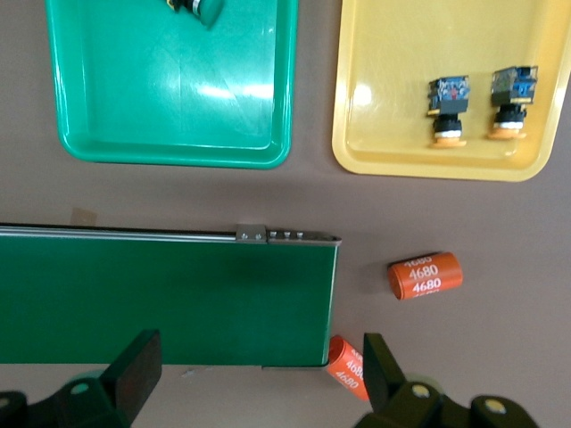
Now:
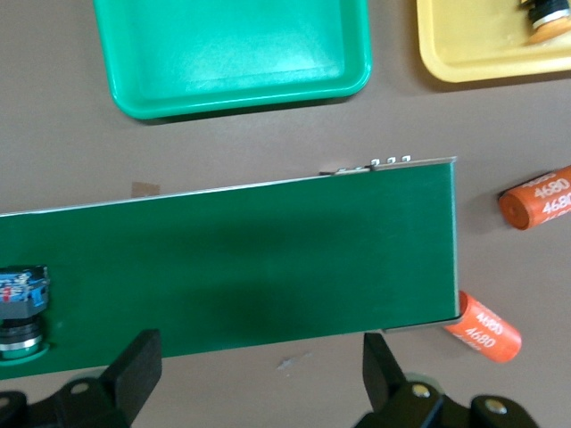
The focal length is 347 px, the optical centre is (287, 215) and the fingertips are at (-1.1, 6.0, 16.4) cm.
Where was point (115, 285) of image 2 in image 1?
[44, 301]
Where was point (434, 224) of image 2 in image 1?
[314, 291]
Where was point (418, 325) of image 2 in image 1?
[290, 367]
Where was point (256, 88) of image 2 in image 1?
[190, 147]
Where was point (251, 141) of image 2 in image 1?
[180, 189]
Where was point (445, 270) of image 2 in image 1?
[319, 328]
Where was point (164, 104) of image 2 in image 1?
[107, 151]
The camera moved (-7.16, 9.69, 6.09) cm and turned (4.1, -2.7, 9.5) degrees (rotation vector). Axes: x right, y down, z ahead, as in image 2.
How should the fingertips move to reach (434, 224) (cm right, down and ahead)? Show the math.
In image 1: (314, 291)
Lens distortion: small
Corrected for the turn = (314, 291) rotated by (-4.1, 2.7, -9.5) degrees = (346, 311)
Disparity in x = 346 - 434 = -88 px
Pixels from centre = 346 - 287 = 59 px
Depth = (focal length * move right - pixels from centre * move ahead) / disparity = (347 * (-7.16) - 59 * 6.09) / (-88) = (-2484.52 - 359.31) / (-88) = -2843.83 / (-88) = 32.3 cm
Right of the camera = (x - centre x) * depth / focal length = (434 - 287) * 32.3 / 347 = 13.7 cm
Down from the camera = (y - centre y) * depth / focal length = (224 - 215) * 32.3 / 347 = 0.8 cm
From the fingertips = (right, down, depth) - fingertips = (13.7, 0.8, 32.3) - (-1.1, 6.0, 16.4) = (14.8, -5.2, 15.9) cm
Between the fingers? no
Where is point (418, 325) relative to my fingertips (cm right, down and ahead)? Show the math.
In image 1: (290, 367)
Lens distortion: small
Corrected for the turn = (290, 367) rotated by (-4.1, 2.7, -9.5) degrees = (335, 394)
Disparity in x = 335 - 418 = -83 px
Pixels from centre = 335 - 287 = 48 px
Depth = (focal length * move right - pixels from centre * move ahead) / disparity = (347 * (-7.16) - 48 * 6.09) / (-83) = (-2484.52 - 292.32) / (-83) = -2776.84 / (-83) = 33.5 cm
Right of the camera = (x - centre x) * depth / focal length = (418 - 287) * 33.5 / 347 = 12.6 cm
Down from the camera = (y - centre y) * depth / focal length = (325 - 215) * 33.5 / 347 = 10.6 cm
From the fingertips = (right, down, depth) - fingertips = (12.6, 10.6, 33.5) - (-1.1, 6.0, 16.4) = (13.7, 4.6, 17.1) cm
Between the fingers? no
